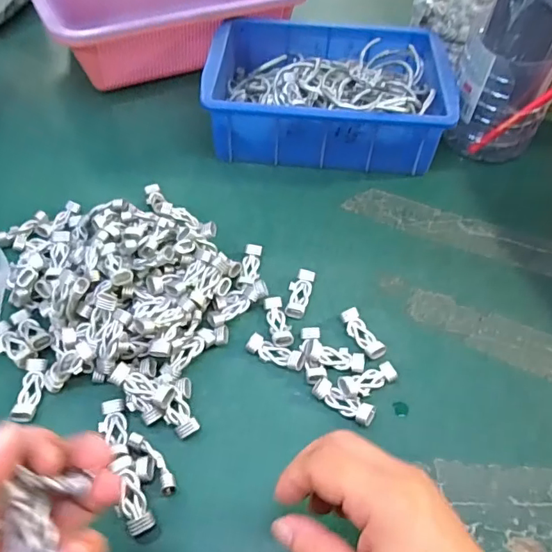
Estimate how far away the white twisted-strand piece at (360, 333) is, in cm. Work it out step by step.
Endpoints: (344, 311), (380, 358)
True size: about 4.6 cm
Size in the image = sqrt((380 - 344)^2 + (358 - 311)^2) = 59 px
Focal length: about 490 px
Depth = focal length * true size / size in the image = 490 * 4.6 / 59 = 38.2 cm
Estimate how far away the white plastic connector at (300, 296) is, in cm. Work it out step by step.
Endpoints: (305, 269), (293, 318)
True size: about 4.2 cm
Size in the image = sqrt((305 - 293)^2 + (318 - 269)^2) = 50 px
Depth = focal length * true size / size in the image = 490 * 4.2 / 50 = 41.2 cm
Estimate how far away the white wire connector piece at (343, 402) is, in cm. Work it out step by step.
Endpoints: (313, 385), (372, 420)
True size: about 4.8 cm
Size in the image = sqrt((372 - 313)^2 + (420 - 385)^2) = 69 px
Depth = focal length * true size / size in the image = 490 * 4.8 / 69 = 34.1 cm
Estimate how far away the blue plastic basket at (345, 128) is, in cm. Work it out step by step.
Endpoints: (200, 89), (459, 104)
True size: about 28.1 cm
Size in the image = sqrt((459 - 200)^2 + (104 - 89)^2) = 259 px
Depth = focal length * true size / size in the image = 490 * 28.1 / 259 = 53.2 cm
